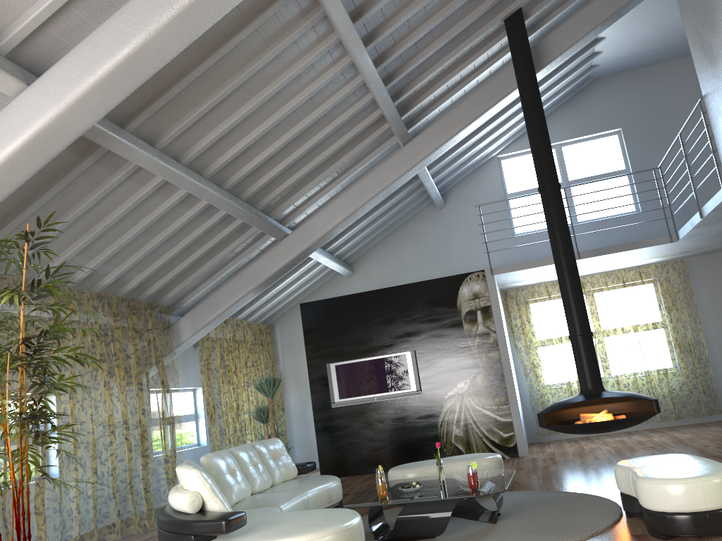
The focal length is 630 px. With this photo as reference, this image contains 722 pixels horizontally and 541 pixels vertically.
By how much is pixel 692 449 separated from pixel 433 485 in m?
3.68

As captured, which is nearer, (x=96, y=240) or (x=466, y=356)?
(x=96, y=240)

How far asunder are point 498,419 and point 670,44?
6.47m

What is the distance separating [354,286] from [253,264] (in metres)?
3.31

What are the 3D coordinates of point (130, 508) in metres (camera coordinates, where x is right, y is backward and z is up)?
(-3.77, -10.20, -3.88)

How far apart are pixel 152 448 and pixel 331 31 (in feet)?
27.0

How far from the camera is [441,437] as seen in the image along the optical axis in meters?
8.71

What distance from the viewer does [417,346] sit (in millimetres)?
8999

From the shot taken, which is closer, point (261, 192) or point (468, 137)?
point (261, 192)

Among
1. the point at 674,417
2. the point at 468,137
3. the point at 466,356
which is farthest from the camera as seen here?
the point at 674,417

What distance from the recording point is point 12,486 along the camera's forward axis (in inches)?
149

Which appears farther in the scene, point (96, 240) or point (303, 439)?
point (303, 439)

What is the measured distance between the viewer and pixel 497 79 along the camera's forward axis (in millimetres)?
7659

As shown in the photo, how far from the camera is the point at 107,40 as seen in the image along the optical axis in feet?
12.5

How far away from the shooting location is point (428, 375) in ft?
29.2

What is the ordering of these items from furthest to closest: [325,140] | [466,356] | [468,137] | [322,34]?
[468,137]
[466,356]
[325,140]
[322,34]

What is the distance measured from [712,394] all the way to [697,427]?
6.47m

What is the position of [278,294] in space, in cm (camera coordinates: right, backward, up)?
(-138, -1047, -41)

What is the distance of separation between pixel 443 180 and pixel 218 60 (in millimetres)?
5963

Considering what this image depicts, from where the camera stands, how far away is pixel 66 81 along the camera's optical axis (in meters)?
3.83

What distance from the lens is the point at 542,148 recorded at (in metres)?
6.81

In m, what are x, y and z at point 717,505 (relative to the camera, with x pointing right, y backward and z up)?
(2.01, -3.52, -1.32)

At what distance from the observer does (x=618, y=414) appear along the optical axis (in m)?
6.63
